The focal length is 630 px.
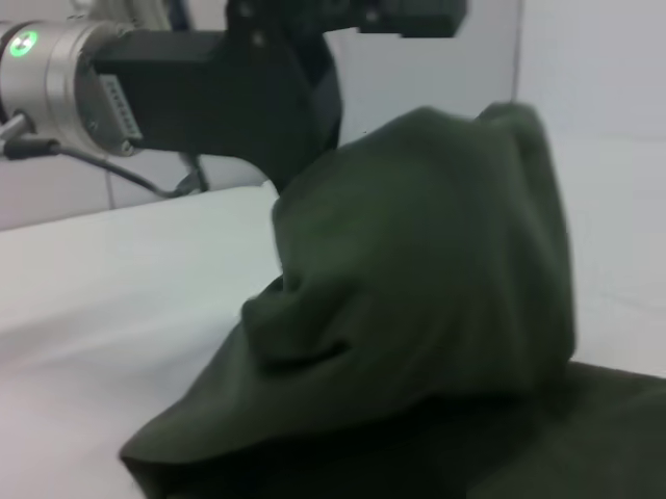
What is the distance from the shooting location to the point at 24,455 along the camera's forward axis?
351 mm

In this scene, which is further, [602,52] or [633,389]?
[602,52]

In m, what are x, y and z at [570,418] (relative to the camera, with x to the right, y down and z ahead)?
(0.123, 0.089, 0.337)

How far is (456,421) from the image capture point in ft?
1.111

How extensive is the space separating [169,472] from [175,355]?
14.5 cm

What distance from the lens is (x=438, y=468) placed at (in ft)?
1.005

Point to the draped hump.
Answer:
(437, 270)

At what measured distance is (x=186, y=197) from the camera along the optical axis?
88.4cm

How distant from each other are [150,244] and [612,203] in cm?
52.3

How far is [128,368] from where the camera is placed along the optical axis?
1.428 feet

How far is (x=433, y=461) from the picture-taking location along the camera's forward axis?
31.1cm

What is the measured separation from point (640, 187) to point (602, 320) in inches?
15.78

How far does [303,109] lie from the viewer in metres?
0.304

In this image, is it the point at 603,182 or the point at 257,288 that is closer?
the point at 257,288

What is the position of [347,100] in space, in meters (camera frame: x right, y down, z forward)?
(0.013, -0.245, 1.020)

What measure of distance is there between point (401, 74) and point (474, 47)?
174 mm

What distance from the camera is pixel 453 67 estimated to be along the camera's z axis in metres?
1.133

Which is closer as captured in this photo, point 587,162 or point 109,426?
point 109,426
